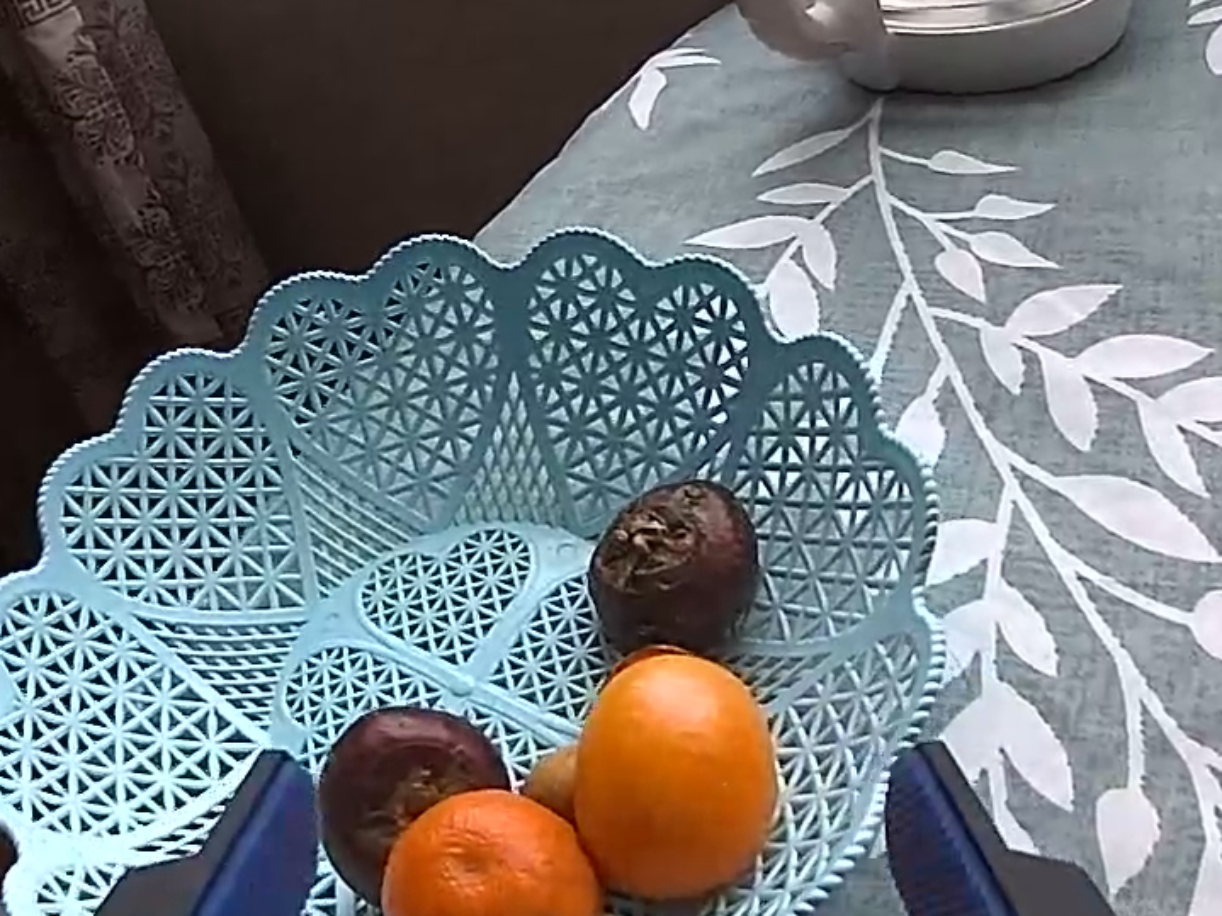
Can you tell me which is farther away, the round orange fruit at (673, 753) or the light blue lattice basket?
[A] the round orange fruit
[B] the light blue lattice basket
[B]
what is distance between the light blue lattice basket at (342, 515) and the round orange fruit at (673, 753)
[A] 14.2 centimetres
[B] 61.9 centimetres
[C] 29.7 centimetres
[A]
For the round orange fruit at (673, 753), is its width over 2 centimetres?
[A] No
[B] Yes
[B]
